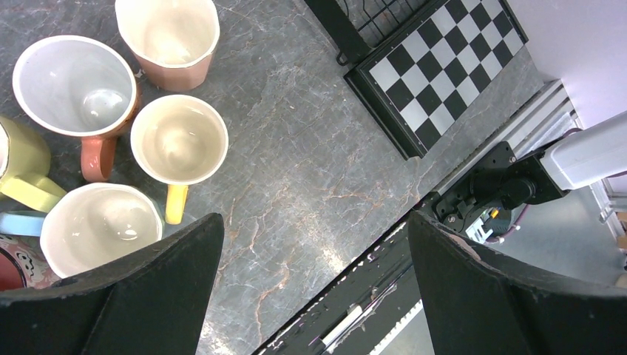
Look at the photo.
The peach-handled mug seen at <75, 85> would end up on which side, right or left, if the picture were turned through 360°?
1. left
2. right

1

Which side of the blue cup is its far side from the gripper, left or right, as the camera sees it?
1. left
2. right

1

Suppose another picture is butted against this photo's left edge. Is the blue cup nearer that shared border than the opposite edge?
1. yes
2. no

1

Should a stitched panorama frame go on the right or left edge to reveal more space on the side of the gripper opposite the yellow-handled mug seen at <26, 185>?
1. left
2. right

2

